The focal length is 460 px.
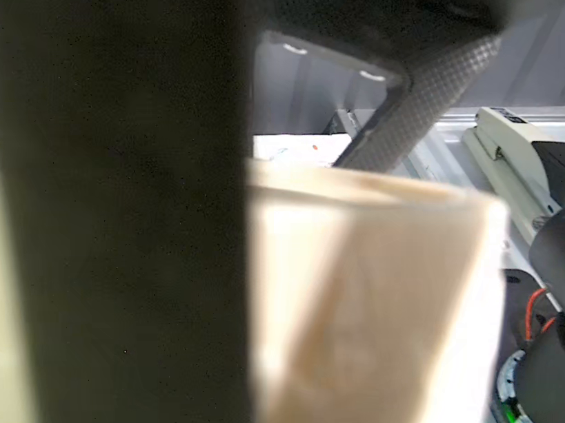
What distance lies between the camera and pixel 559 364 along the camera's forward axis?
282 mm

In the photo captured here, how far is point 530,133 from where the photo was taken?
465 millimetres

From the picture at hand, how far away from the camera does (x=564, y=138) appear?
21.66 inches

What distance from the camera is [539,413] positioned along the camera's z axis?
0.295 meters

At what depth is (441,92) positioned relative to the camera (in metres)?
0.113
